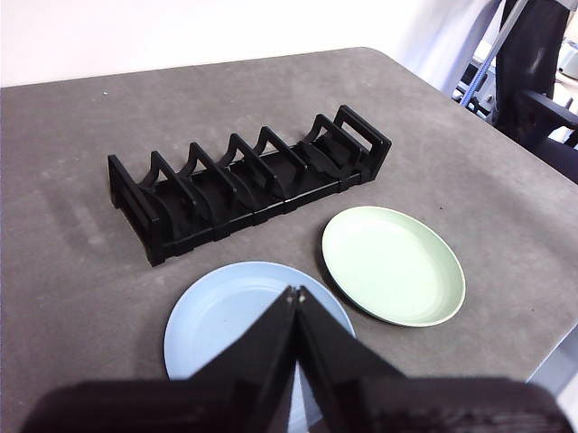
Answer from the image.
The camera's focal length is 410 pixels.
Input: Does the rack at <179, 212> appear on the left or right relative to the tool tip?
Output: That's left.
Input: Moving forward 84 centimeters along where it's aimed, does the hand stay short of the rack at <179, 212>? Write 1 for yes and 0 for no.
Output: 0
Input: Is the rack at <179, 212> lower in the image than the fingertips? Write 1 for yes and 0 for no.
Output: 0.
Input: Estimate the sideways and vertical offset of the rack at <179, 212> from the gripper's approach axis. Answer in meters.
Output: It's 0.147 meters left and 0.103 meters down.
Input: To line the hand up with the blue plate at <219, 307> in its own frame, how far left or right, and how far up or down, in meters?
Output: Shift 0.086 meters left and 0.186 meters down.
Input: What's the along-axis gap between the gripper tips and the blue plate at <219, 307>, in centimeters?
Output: It's 28.3 centimeters.
